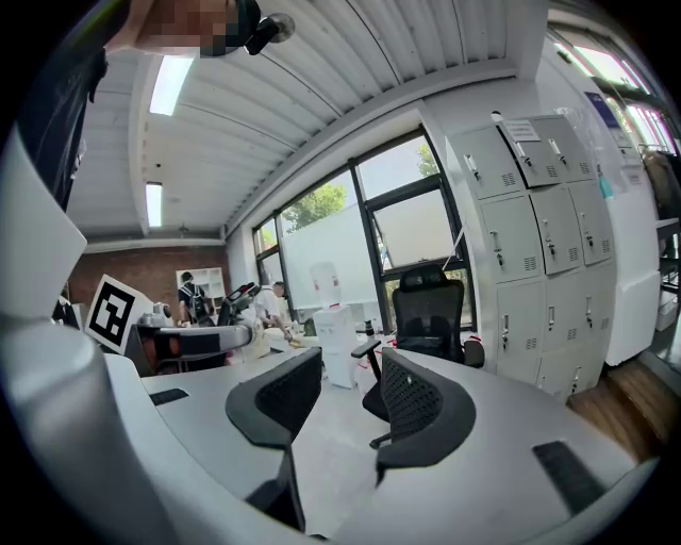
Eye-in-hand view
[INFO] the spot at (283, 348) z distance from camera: 246 cm.
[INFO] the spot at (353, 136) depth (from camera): 145 cm.
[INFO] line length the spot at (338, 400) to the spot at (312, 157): 275 cm.
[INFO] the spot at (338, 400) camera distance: 129 cm.
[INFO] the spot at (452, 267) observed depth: 132 cm.
